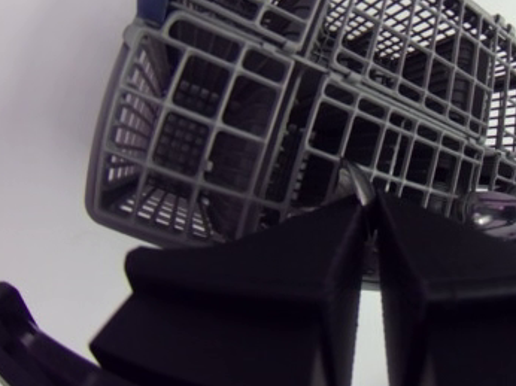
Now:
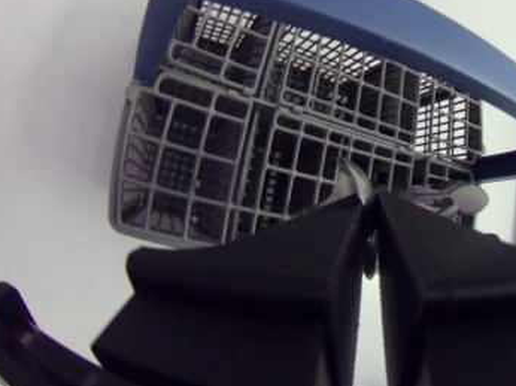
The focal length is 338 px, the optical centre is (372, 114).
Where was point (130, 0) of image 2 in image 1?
out of view
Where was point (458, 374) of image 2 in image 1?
on the gripper
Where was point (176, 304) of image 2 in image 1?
on the gripper
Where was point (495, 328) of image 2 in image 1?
on the gripper
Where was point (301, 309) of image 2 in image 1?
on the gripper
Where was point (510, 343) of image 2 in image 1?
on the gripper
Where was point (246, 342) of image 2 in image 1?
on the gripper
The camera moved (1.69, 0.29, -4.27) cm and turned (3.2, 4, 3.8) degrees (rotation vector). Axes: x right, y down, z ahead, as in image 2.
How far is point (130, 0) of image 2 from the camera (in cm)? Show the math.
Same point in image 1: out of view, so can't triangulate
Estimated depth ≈ 21.9 cm
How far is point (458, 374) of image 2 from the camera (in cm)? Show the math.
Same point in image 1: it moves with the camera, so can't triangulate
Estimated depth ≈ 3.0 cm
